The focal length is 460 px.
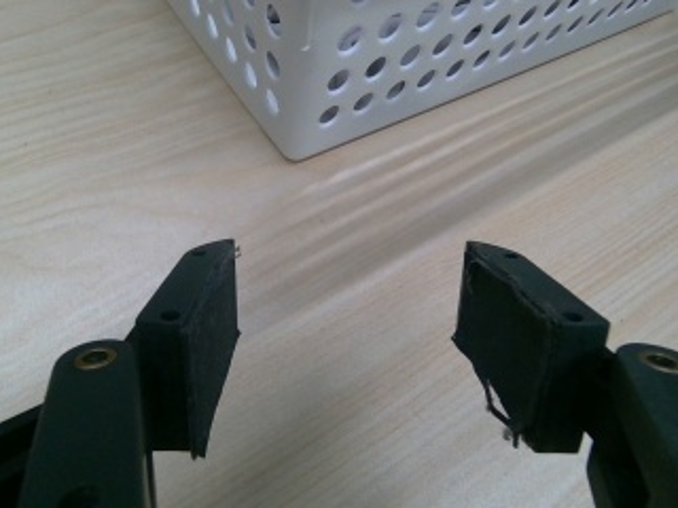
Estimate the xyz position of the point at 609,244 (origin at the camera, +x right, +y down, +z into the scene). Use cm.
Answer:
(10.6, -0.4, 18.6)

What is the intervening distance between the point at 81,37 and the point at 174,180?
89 mm

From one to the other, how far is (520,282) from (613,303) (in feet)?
0.365

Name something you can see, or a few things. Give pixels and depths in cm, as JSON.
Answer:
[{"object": "pale wooden bench", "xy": [22, 178], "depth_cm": 15.3}, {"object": "white perforated basket", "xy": [361, 73], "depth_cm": 14.8}]

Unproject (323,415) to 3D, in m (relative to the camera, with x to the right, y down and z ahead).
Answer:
(-0.005, 0.047, 0.134)

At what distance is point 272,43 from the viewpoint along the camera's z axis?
14.1 cm

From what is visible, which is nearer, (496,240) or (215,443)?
(215,443)

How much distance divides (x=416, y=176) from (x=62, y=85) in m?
0.146

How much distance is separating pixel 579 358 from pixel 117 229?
5.43 inches

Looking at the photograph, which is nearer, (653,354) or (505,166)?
(653,354)

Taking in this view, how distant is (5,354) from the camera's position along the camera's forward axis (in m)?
0.125

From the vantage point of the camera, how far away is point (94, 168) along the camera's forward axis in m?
0.160

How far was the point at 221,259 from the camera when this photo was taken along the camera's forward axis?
0.294ft

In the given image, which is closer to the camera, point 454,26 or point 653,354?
point 653,354

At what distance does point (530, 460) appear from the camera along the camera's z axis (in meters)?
0.139

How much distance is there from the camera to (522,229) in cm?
18.2

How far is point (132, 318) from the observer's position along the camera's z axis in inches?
5.38

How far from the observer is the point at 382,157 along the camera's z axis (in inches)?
7.37
